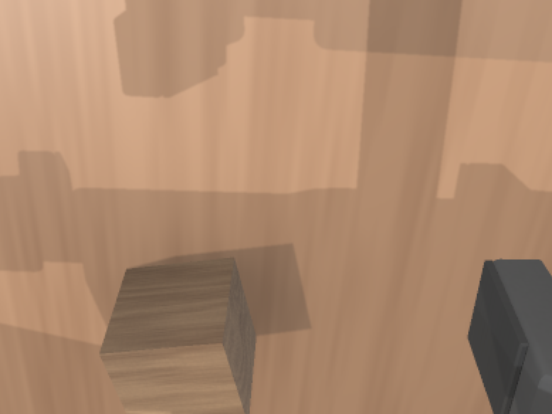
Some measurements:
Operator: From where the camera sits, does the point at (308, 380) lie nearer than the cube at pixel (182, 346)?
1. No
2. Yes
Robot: 1. No
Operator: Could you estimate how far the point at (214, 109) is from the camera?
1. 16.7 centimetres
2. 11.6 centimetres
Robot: 1. 16.7 centimetres
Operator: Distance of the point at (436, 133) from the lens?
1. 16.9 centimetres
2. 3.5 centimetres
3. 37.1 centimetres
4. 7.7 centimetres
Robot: 1. 16.9 centimetres
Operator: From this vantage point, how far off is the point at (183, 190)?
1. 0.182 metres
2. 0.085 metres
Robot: 1. 0.182 metres
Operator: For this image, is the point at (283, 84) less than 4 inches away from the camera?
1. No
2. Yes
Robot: 1. No
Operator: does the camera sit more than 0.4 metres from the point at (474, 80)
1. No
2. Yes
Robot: 1. No
